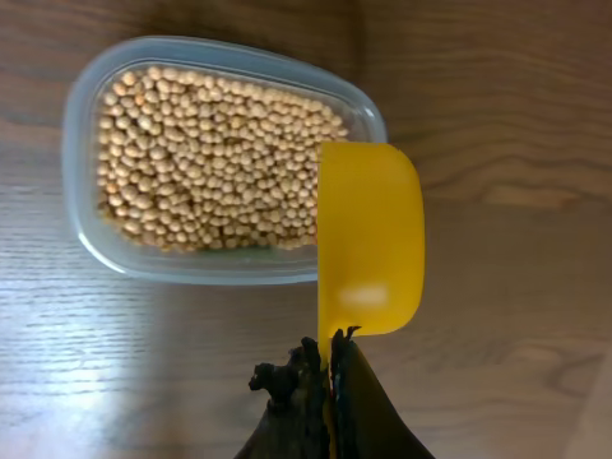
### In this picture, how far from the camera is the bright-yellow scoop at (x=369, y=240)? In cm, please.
10.4

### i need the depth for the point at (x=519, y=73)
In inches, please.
13.1

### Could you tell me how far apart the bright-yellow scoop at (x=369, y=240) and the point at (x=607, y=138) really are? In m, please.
0.411

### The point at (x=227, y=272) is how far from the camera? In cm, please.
22.9

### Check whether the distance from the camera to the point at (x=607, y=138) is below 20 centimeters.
No.

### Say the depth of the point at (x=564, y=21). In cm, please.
33.1

